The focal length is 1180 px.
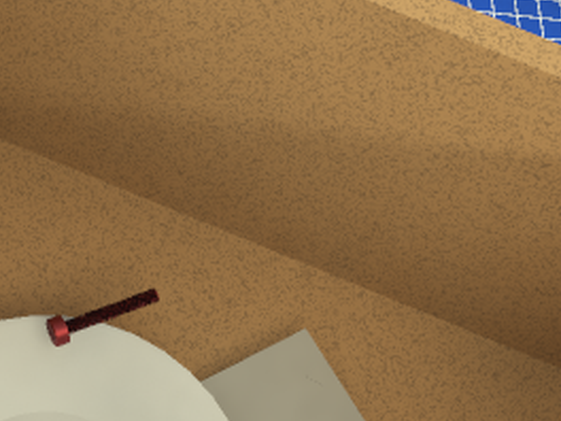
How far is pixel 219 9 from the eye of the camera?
393 mm

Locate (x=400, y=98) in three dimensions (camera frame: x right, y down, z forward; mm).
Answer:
(39, -37, 405)

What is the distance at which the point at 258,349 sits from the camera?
49.1 centimetres

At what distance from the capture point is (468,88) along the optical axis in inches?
15.40

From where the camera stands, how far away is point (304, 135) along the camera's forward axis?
43.7 centimetres

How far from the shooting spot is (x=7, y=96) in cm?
47.5

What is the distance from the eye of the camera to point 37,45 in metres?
0.44

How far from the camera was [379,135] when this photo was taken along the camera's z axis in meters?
0.42

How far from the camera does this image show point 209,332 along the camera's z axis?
1.604 ft

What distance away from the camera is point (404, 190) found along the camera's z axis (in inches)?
17.64
